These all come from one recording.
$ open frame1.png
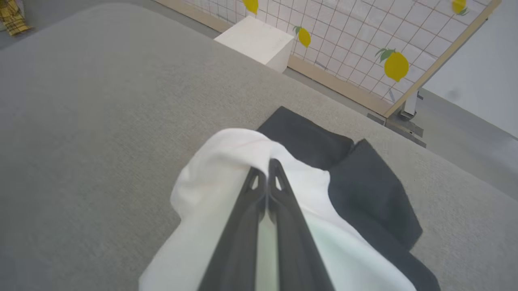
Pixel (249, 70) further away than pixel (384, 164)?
yes
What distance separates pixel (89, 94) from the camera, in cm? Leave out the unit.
26.8
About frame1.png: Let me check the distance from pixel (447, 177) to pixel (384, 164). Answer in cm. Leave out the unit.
10.2
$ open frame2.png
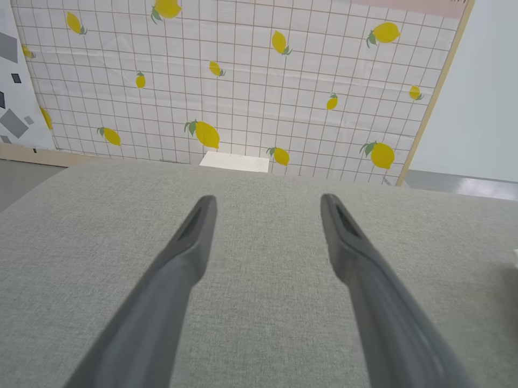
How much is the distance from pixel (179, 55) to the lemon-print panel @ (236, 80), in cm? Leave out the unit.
17.4
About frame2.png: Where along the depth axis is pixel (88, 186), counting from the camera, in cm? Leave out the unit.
33.6
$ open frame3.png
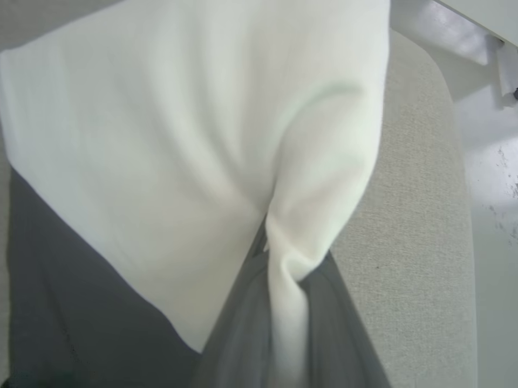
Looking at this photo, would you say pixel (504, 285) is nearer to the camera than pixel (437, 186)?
no
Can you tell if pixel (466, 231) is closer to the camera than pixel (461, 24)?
yes
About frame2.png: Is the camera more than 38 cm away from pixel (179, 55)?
yes
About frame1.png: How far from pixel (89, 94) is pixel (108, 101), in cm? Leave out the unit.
3.3
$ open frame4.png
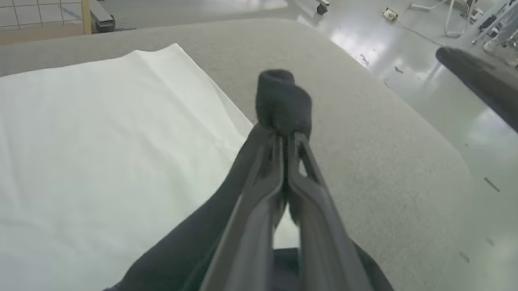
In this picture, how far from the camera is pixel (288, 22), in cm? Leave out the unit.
56.8
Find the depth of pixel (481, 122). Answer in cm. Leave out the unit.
135.0
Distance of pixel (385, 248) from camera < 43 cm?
yes
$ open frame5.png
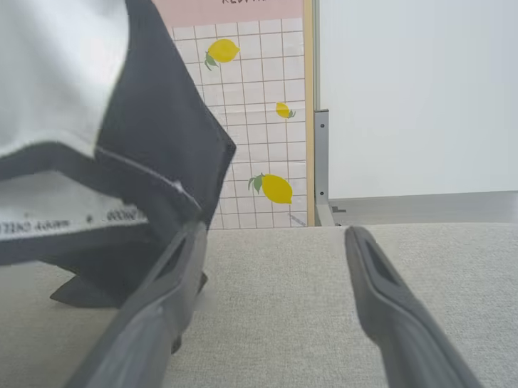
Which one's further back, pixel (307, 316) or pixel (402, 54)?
pixel (402, 54)
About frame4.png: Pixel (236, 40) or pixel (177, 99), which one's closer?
pixel (177, 99)
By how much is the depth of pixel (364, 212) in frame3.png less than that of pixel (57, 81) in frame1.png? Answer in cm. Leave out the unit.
7.1
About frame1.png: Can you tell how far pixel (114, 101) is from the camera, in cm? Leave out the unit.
26.5
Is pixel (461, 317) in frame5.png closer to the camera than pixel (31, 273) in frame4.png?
no
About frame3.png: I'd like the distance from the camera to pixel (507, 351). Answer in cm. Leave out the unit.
64.7
